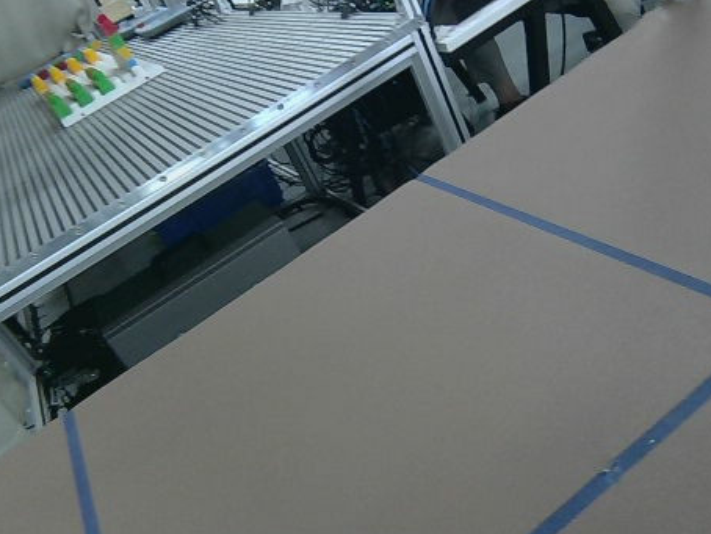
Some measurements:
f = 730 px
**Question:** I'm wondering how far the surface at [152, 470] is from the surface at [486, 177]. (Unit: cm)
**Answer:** Close to 38.2 cm.

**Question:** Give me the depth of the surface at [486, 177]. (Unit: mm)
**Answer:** The depth is 678 mm.

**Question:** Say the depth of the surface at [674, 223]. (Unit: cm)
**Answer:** 51.0 cm from the camera.

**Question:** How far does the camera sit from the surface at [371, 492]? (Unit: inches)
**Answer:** It's roughly 17.1 in from the lens.

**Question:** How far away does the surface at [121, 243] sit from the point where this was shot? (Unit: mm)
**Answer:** It's roughly 1225 mm from the lens.

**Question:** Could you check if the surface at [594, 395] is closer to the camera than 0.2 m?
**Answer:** No

